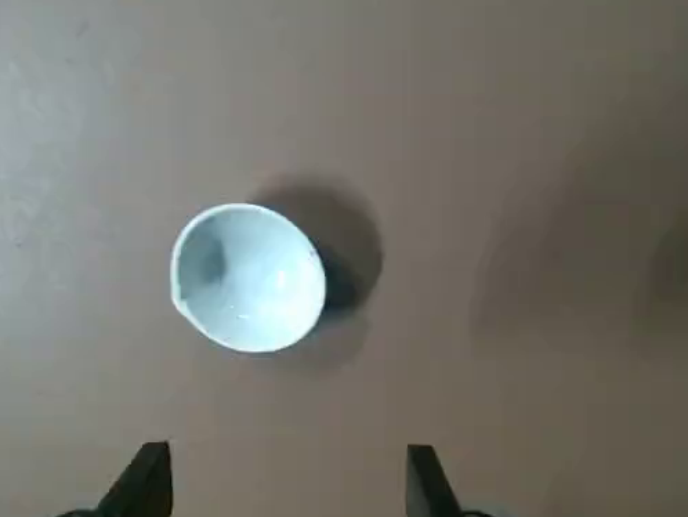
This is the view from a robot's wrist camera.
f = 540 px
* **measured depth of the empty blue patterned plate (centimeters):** Not visible
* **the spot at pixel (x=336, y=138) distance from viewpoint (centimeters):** 22.0
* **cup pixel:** (x=249, y=279)
